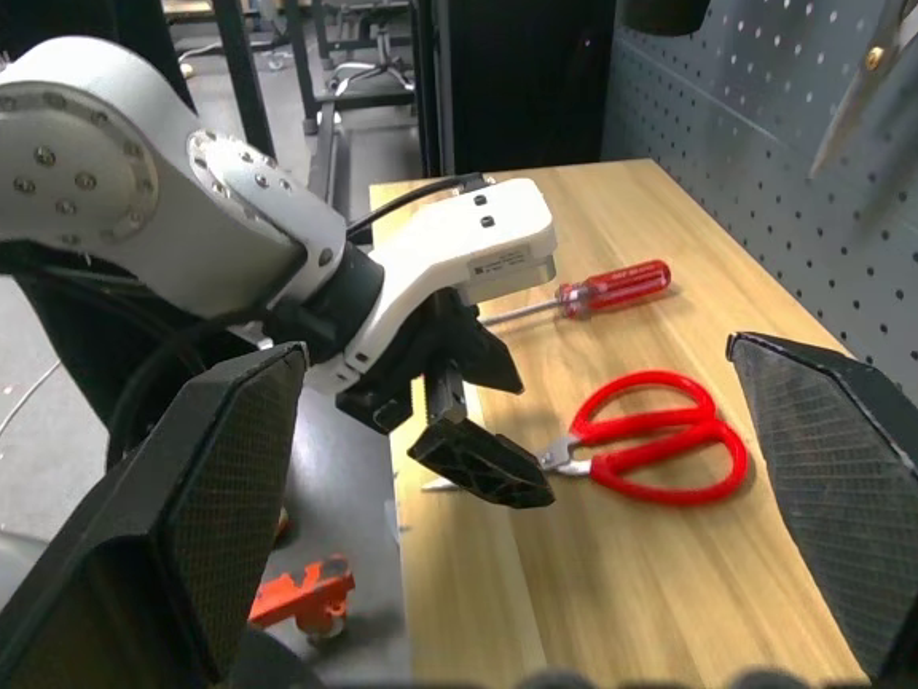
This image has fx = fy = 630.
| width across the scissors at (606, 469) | 0.088 m. |
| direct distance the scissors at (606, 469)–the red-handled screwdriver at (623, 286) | 0.159 m. |
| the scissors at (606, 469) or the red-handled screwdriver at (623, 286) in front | The scissors. |
